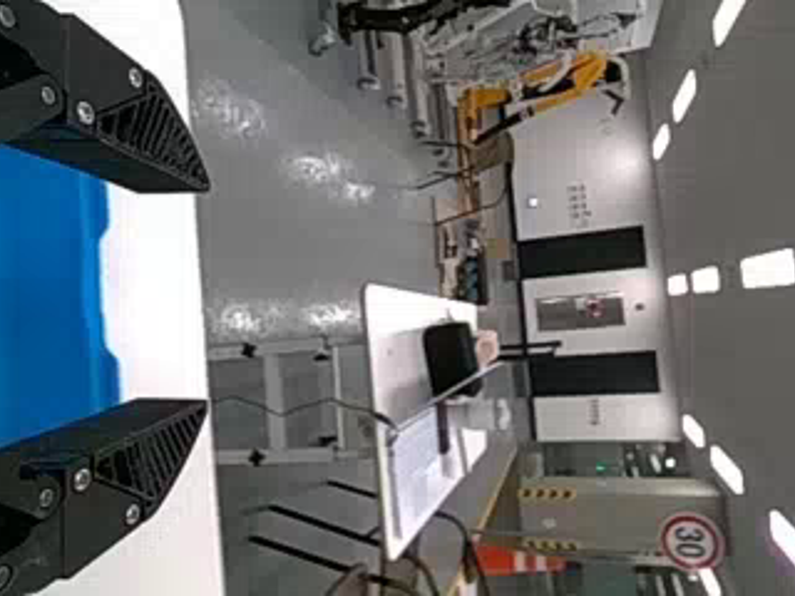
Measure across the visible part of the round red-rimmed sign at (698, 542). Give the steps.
Actual size ≈ 45.6 cm
Edges: (662, 542), (724, 542)
Size in the image = 724 - 662 = 62 px
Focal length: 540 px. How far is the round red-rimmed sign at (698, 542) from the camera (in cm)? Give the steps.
Distance = focal length × actual size / size in the image = 540 × 45.6 / 62 = 397.2 cm
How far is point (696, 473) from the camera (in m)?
7.797
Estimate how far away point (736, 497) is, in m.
6.103
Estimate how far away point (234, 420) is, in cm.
181.8
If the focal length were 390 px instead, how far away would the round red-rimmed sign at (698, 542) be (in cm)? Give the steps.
Distance = focal length × actual size / size in the image = 390 × 45.6 / 62 = 286.8 cm
